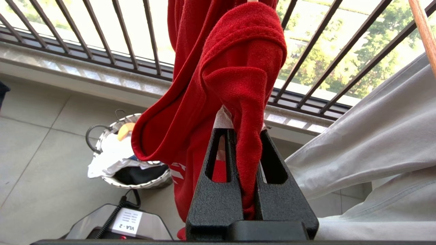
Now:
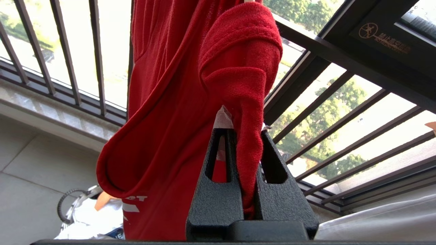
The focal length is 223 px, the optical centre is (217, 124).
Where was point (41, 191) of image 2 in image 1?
[83, 140]
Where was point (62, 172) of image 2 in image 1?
[96, 124]
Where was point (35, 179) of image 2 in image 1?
[76, 131]
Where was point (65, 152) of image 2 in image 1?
[95, 107]
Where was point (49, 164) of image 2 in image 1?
[85, 118]
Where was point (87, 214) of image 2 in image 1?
[111, 145]
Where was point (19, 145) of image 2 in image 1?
[58, 106]
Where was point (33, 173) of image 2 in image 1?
[74, 126]
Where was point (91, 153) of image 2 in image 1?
[117, 105]
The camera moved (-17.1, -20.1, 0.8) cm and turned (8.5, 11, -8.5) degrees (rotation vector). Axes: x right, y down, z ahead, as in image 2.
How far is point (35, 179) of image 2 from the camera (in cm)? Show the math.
In image 1: (76, 131)
Lens distortion: small
With the camera's turn undone = (76, 131) rotated by (-8.5, -11, 8.5) degrees = (3, 140)
Parallax in y = 140 − 179 = -39 px
Pixels from centre = 140 − 124 = 16 px
Depth = (focal length × move down − pixels from centre × move ahead) ÷ parallax = (223 × (-20.1) − 16 × 0.8) ÷ (-39) = (-4482.3 − 12.8) ÷ (-39) = -4495.1 ÷ (-39) = 115.3 cm
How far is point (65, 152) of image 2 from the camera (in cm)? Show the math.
In image 1: (95, 107)
Lens distortion: small
With the camera's turn undone = (95, 107) rotated by (-8.5, -11, 8.5) degrees = (35, 116)
Parallax in y = 116 − 152 = -36 px
Pixels from centre = 116 − 124 = -8 px
Depth = (focal length × move down − pixels from centre × move ahead) ÷ parallax = (223 × (-20.1) − (-8) × 0.8) ÷ (-36) = (-4482.3 − (-6.4)) ÷ (-36) = -4475.9 ÷ (-36) = 124.3 cm
